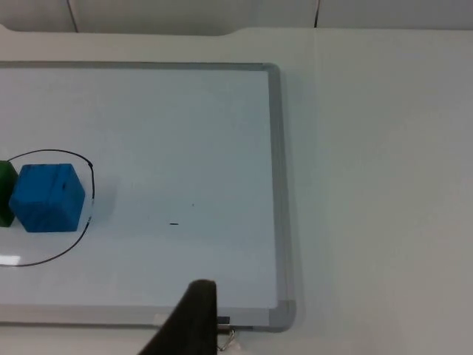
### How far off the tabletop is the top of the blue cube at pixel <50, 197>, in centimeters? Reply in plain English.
Measured up from the tabletop, the highest point of the blue cube at pixel <50, 197> is at 5.9 centimeters.

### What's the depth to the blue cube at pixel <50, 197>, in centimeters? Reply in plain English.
The camera sees the blue cube at pixel <50, 197> at a depth of 42.0 centimeters.

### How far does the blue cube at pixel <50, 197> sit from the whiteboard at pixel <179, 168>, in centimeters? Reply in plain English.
Straight-line distance, the whiteboard at pixel <179, 168> to the blue cube at pixel <50, 197>: 14.6 centimeters.

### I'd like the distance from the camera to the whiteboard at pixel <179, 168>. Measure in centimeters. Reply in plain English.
The whiteboard at pixel <179, 168> lies at roughly 51.3 centimeters from the camera.

